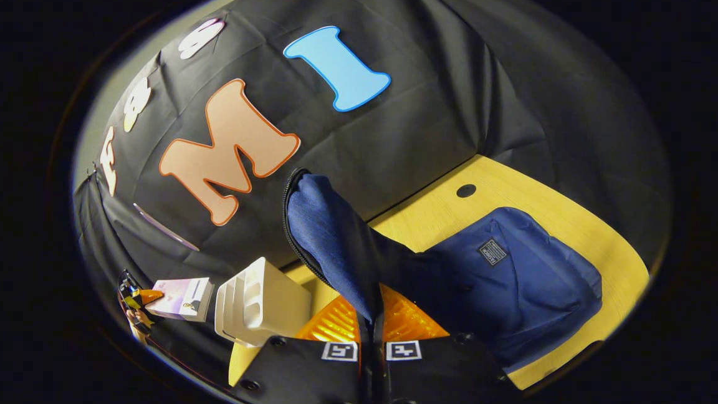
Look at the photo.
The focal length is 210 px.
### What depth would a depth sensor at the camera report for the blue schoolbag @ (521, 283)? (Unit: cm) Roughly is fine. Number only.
18

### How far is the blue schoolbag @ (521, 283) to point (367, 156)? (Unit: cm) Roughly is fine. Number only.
45

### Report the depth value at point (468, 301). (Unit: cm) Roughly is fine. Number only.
21

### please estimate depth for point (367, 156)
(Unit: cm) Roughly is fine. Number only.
50

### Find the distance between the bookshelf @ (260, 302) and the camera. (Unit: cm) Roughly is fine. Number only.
34

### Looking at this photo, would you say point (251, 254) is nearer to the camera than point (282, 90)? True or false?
false

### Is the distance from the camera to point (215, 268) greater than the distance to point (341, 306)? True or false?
true

